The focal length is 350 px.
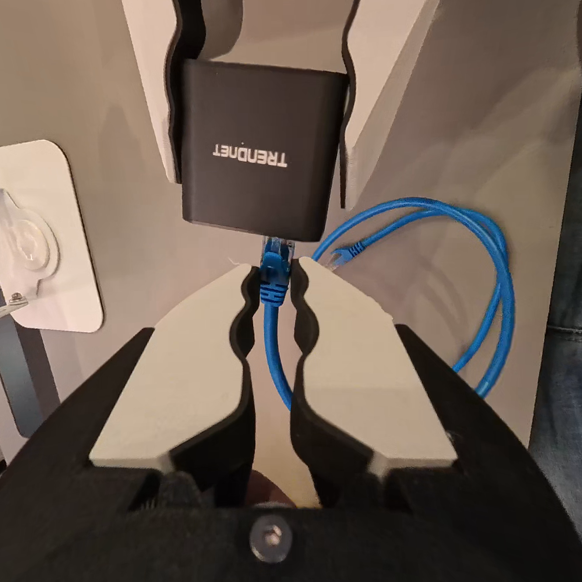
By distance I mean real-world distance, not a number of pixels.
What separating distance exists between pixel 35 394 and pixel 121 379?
0.576 m

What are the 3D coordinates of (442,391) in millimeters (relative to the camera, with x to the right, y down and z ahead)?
(32, 21, 77)

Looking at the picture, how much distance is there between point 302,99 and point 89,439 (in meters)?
0.102

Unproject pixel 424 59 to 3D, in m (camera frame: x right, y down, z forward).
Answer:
(0.094, -0.166, 0.259)

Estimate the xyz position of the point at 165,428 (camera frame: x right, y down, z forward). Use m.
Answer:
(-0.025, 0.026, 0.067)

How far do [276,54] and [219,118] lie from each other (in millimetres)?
221

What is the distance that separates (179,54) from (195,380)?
0.327 ft

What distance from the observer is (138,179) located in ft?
1.165

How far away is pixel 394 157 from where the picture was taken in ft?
0.927

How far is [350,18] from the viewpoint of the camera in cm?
9.6

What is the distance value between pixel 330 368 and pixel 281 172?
0.215 ft

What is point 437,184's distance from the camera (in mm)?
280

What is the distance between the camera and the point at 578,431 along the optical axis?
0.316 metres

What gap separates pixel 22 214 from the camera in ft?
1.324

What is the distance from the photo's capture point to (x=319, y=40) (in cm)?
27.4

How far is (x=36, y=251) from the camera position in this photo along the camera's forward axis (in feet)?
1.350

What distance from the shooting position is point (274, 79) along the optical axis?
10.3 cm
